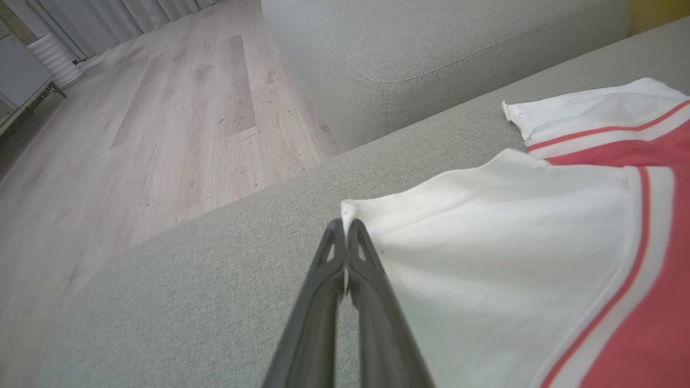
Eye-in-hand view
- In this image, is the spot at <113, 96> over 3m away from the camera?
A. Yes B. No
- B
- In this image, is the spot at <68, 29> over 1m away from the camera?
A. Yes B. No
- A
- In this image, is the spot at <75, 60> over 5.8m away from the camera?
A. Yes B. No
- B
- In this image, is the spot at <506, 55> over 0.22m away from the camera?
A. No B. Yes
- B
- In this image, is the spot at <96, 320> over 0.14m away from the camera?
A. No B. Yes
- B
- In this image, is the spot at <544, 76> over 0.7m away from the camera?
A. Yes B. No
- B
